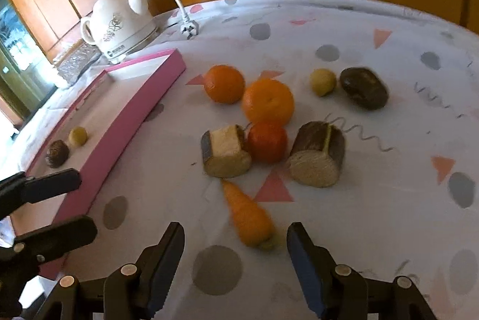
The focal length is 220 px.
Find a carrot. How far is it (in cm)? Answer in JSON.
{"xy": [249, 216], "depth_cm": 12.3}
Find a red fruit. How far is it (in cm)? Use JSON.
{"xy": [268, 142], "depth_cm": 14.4}
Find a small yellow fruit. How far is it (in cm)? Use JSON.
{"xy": [322, 81], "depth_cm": 17.5}
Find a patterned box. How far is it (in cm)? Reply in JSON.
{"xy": [76, 64], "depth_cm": 51.4}
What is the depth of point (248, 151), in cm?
14.4
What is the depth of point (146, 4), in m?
0.368
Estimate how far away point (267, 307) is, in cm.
10.3
